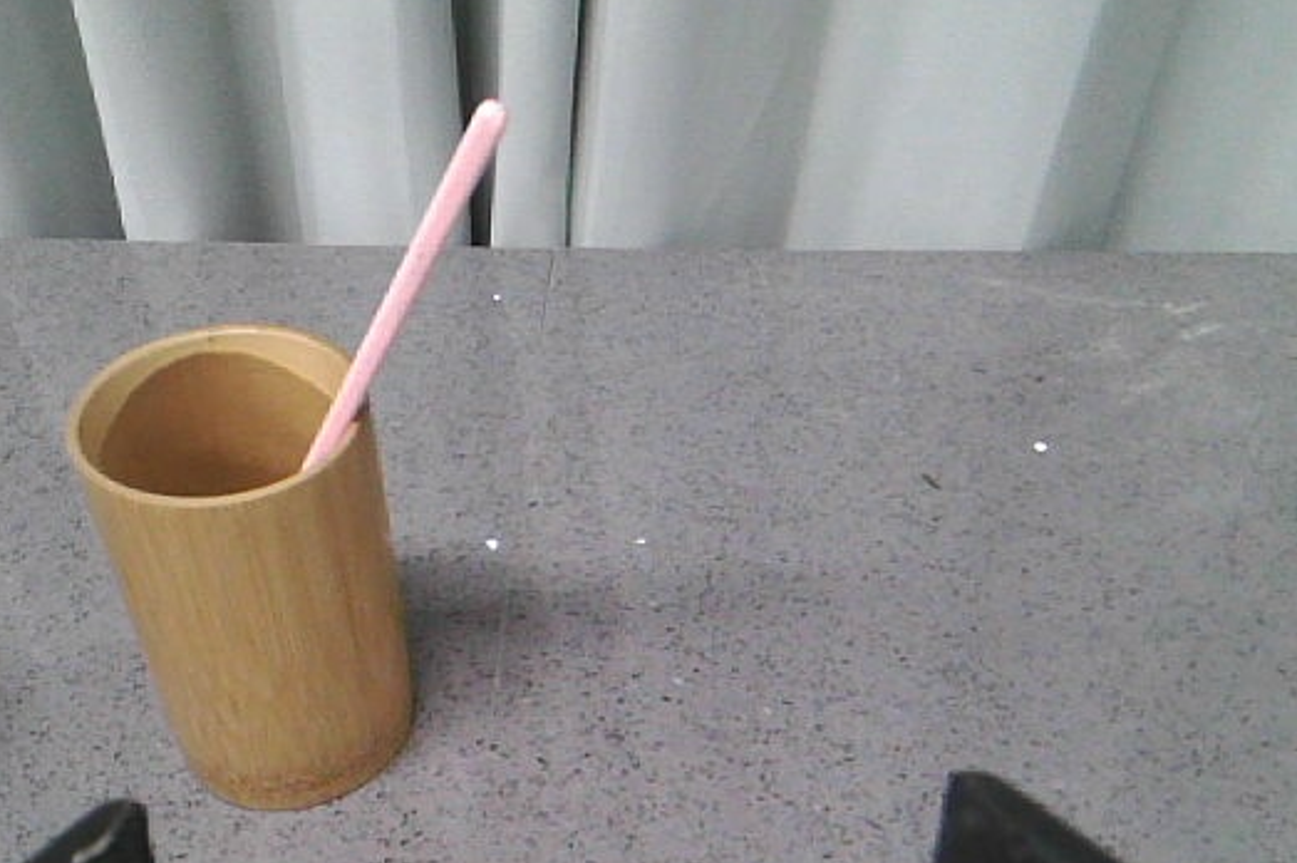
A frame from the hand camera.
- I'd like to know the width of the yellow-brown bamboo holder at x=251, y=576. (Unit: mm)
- Approx. 73 millimeters.
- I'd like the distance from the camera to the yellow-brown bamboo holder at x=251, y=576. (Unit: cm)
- Approx. 31.2 centimeters.
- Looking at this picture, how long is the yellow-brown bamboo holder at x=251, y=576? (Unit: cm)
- Approx. 14.6 centimeters.
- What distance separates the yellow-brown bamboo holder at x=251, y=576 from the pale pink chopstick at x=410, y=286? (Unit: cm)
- Approx. 8.4 centimeters.
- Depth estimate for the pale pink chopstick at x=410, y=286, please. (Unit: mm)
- Approx. 293 millimeters.
